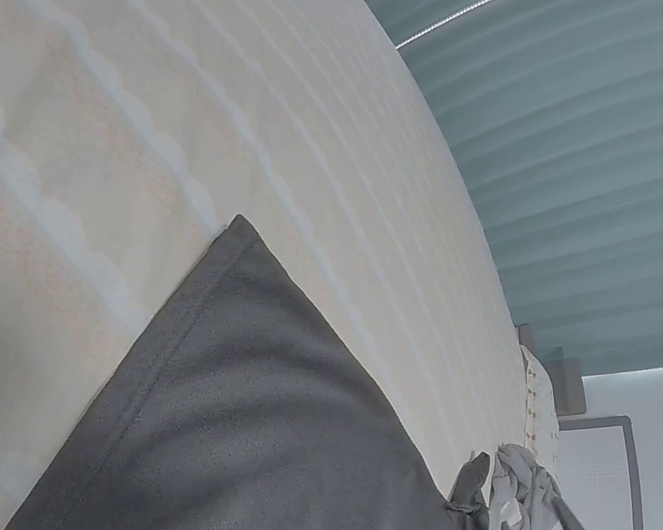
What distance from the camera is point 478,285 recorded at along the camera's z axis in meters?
0.856

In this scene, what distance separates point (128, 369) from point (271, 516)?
0.108m

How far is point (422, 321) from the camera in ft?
1.441

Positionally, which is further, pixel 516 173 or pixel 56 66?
pixel 516 173

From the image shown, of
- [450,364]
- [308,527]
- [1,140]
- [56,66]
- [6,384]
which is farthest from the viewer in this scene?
[450,364]

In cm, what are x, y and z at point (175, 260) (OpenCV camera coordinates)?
(-7.2, -0.5, 16.6)

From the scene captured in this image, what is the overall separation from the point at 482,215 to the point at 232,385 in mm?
1618

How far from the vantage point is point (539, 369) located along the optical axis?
56.60 inches

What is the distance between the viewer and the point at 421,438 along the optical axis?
358 millimetres

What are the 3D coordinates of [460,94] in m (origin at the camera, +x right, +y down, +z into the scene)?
(0.489, -0.631, 1.385)

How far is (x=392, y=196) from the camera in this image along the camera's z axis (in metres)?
0.477

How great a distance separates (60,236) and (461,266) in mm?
705

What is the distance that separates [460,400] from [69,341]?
1.704 feet

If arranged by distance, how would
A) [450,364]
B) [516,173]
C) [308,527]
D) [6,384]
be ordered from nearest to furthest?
[6,384]
[308,527]
[450,364]
[516,173]

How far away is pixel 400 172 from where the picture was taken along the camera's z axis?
55.1 cm

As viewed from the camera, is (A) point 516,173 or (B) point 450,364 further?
(A) point 516,173

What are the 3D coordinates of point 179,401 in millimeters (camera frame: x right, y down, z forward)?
(-63, 56, 138)

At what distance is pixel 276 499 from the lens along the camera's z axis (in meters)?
0.164

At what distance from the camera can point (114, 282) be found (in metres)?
0.134

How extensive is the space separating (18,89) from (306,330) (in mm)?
196

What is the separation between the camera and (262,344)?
190mm

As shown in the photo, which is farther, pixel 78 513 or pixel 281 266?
pixel 281 266

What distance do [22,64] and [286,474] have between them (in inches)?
9.70
